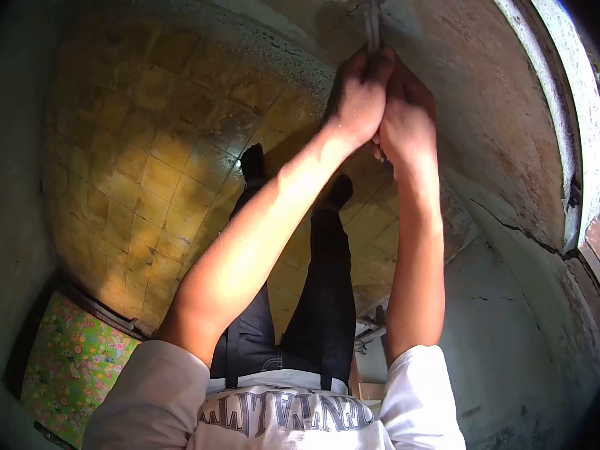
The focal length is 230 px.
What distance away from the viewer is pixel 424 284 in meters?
0.227

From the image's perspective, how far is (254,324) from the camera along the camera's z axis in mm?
479

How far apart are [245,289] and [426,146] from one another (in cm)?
22.9

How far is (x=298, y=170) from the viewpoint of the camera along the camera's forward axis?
0.211 m

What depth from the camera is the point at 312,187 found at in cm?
21.8

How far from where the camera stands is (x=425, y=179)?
7.33 inches

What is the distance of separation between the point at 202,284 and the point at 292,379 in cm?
30.7

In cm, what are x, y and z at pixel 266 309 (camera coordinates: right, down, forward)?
(-8.4, 21.4, 55.6)

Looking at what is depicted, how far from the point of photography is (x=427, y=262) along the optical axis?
217 millimetres

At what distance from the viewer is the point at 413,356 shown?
0.772ft

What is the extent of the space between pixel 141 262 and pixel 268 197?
1.528 m

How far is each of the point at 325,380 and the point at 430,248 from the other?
1.205 ft

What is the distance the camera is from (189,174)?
95.9 centimetres

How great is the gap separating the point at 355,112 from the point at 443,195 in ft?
3.706

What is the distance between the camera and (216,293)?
214mm

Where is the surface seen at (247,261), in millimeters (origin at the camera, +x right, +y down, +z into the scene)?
(-51, 36, 220)

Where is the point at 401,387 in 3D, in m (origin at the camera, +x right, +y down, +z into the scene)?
(0.126, 0.194, 0.207)
